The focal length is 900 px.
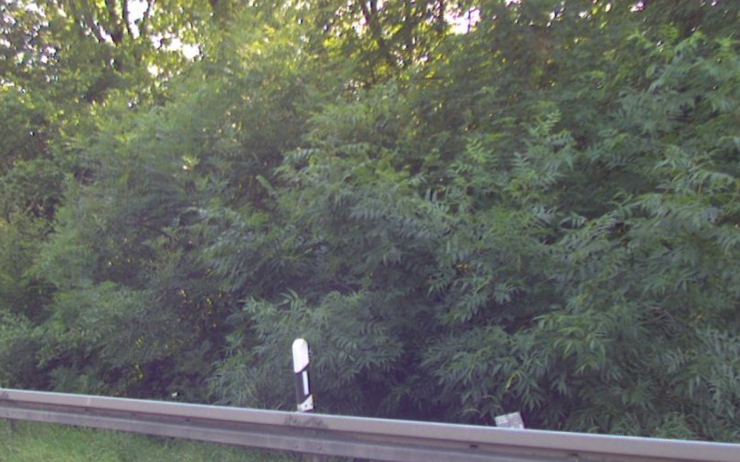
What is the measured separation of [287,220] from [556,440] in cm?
482

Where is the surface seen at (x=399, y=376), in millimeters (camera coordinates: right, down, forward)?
(240, 1213, 7900)

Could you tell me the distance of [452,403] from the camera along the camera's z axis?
26.0 feet

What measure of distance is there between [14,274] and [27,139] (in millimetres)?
10412

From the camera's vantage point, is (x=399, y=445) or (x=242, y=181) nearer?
(x=399, y=445)

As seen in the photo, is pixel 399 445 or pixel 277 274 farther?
pixel 277 274

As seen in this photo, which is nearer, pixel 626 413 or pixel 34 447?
pixel 626 413

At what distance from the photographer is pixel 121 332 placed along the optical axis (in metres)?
9.15

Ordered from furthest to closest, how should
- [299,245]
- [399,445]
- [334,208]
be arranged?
[299,245]
[334,208]
[399,445]

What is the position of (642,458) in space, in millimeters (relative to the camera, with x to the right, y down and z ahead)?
(1631, 1366, 5866)

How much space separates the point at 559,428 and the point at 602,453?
1.39m

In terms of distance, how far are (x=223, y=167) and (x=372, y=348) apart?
12.6ft

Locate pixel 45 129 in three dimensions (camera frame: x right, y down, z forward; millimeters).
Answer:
(-7950, -2471, 21504)

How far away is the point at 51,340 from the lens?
12.3 m

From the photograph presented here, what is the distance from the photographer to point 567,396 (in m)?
7.08

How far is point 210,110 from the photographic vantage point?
11412 millimetres

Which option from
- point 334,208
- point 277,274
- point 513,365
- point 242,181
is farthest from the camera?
point 242,181

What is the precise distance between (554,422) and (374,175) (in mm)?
3149

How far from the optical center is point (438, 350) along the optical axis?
25.5ft

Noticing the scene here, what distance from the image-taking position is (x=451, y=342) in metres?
7.44

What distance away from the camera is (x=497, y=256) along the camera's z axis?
7.71 metres

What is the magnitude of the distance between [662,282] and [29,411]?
19.5 feet

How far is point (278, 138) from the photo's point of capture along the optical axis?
415 inches
